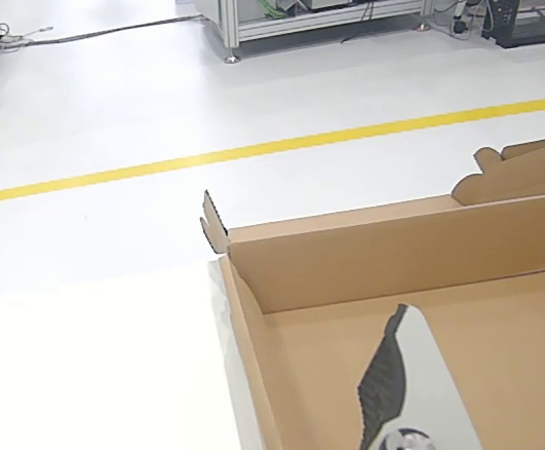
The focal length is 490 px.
Prompt: Report the point-to-point distance between pixel (111, 373) and pixel (337, 298). Give it in m.
Response: 0.20m.

Prompt: Looking at this photo, what's the depth of pixel (111, 373)? Give it in m.
Response: 0.37m.

Prompt: Pixel (380, 61) and pixel (433, 277): which one is nearer to the camera?
Response: Pixel (433, 277).

Prompt: Measure pixel (160, 5) to pixel (380, 61), straight line. Give it in m.
Response: 2.34m.

Prompt: farther from camera: pixel (337, 298) or pixel (160, 5)?
Response: Pixel (160, 5).

Prompt: Depth reading at pixel (354, 74)? Give it in m.
Response: 2.77m.

Prompt: From the camera, how far is pixel (221, 112)? Give it in m.
Response: 2.49m.

